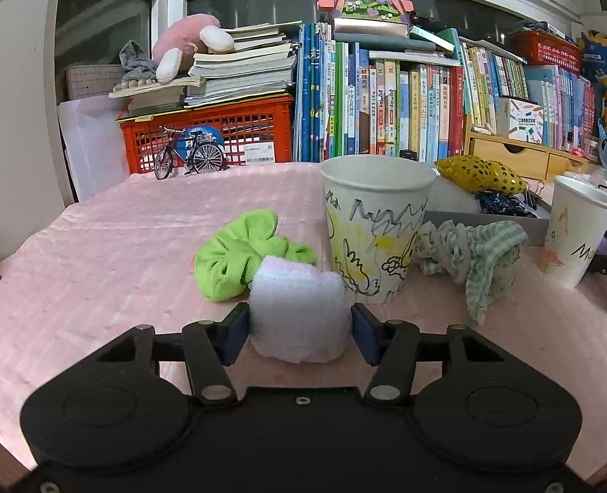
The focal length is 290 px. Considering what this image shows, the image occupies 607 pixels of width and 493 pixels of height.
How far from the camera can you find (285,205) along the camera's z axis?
1.180 ft

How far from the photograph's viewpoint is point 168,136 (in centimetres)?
51.2

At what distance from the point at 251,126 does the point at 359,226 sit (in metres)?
0.43

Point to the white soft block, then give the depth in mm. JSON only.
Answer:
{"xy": [299, 317], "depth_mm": 129}

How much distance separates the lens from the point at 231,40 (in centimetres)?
43.1

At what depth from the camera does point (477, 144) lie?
0.50m

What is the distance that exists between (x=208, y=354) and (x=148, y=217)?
328 mm

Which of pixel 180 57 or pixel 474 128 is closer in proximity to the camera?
pixel 180 57

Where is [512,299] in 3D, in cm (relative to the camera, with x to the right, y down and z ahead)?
(16.8, 4.4, 18.3)

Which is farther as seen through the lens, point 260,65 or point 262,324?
point 260,65

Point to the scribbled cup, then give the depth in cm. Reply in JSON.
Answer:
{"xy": [376, 228], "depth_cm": 16.2}

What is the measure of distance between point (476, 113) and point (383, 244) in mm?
601

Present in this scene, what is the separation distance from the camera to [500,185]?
28.0 cm

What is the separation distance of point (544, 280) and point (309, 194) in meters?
0.31

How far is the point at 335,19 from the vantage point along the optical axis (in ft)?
1.48

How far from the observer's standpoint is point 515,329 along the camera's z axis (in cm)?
15.6

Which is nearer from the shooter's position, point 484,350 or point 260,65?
point 484,350

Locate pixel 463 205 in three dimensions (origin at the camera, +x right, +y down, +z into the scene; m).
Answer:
(0.176, -0.044, 0.278)

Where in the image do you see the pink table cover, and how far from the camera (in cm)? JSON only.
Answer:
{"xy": [112, 243], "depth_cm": 28.1}

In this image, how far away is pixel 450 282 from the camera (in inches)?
8.31
